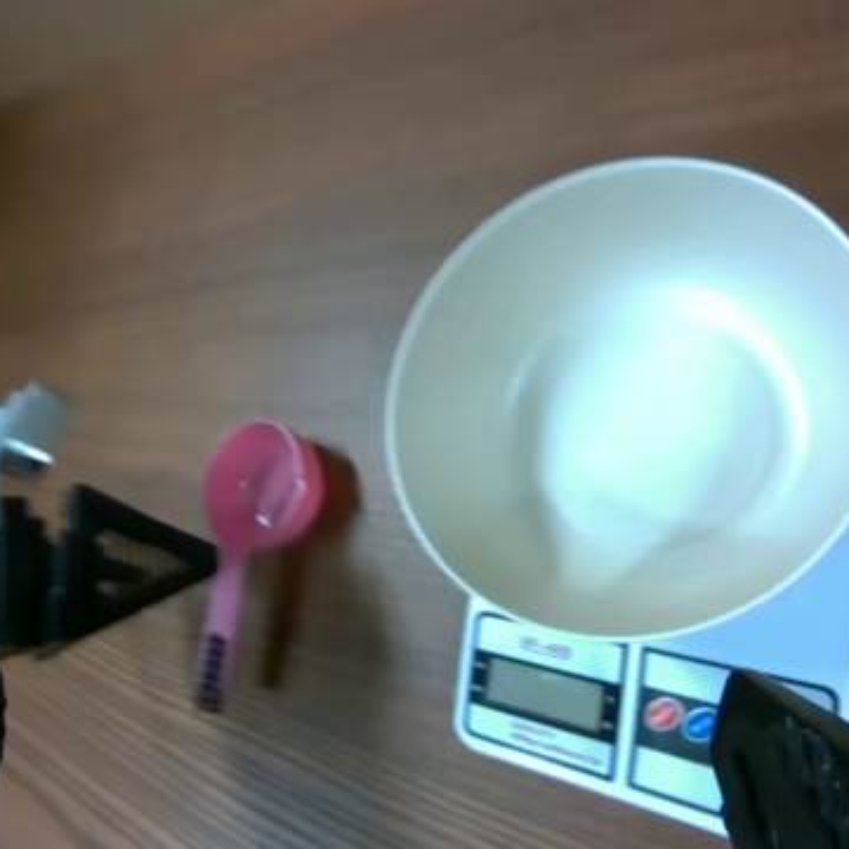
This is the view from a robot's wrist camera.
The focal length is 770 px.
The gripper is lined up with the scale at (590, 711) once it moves 94mm right and 166mm down.
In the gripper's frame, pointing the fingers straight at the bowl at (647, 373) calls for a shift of 117mm right and 41mm down.
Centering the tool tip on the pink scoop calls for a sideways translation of 58mm left.
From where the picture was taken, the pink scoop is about 449mm away.
